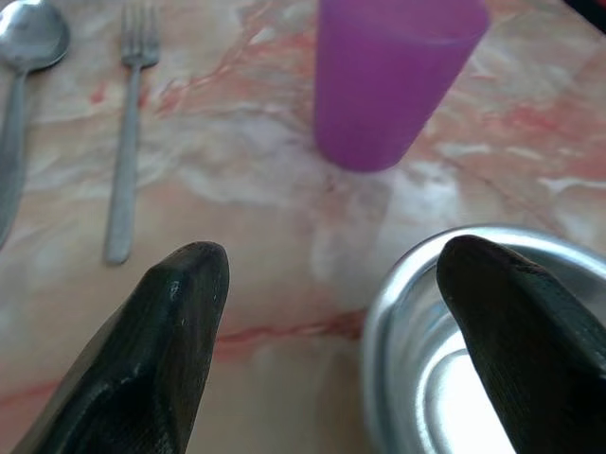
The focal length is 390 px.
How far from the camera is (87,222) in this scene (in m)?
0.174

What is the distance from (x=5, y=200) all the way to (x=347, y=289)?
0.161 meters

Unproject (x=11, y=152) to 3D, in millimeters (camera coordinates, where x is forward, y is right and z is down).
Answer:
(194, -149, -38)

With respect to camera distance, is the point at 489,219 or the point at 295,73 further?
the point at 295,73

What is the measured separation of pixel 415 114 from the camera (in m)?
0.176

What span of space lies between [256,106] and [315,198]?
81mm

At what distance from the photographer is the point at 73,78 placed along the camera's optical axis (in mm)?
236

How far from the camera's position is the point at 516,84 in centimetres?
29.9

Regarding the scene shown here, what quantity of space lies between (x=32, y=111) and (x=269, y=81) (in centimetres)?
13.9

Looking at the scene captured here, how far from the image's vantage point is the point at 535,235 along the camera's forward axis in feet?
0.466

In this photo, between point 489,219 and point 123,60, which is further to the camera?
point 123,60

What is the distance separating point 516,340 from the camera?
71 millimetres

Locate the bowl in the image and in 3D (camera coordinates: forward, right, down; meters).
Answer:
(443,388), at (0.145, 0.050, 0.060)

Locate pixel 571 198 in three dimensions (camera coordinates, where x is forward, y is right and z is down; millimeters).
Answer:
(224, 152, -17)

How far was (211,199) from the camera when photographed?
0.191 metres

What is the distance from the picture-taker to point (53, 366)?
0.137 meters

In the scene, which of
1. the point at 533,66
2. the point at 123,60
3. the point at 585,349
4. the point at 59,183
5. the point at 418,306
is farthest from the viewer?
the point at 533,66

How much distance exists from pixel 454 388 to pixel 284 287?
7.7cm
